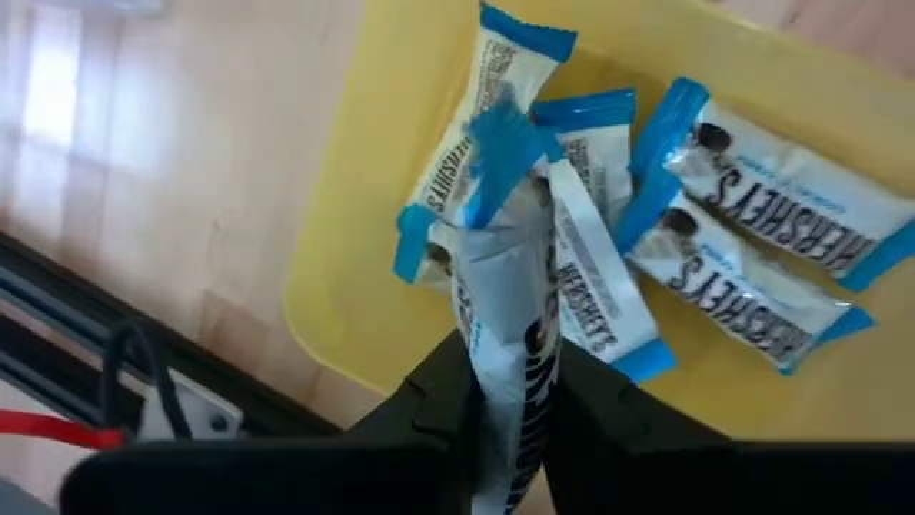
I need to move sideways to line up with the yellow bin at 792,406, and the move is 11 centimetres right.
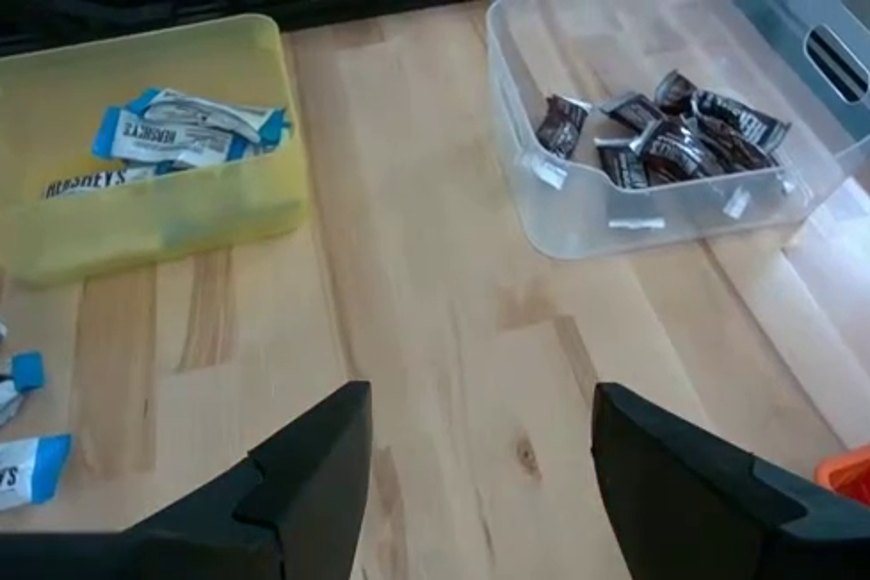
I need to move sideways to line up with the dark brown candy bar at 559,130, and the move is 6 centimetres right.
